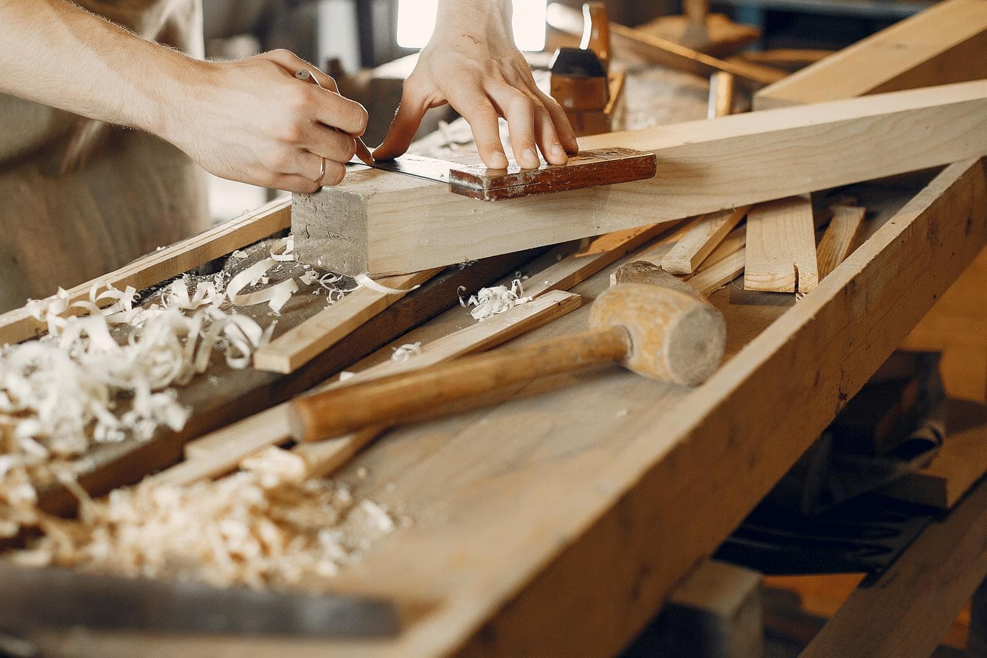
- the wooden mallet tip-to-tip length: 294 millimetres.
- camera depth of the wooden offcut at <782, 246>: 1307 millimetres.
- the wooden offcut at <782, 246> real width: 55 millimetres.
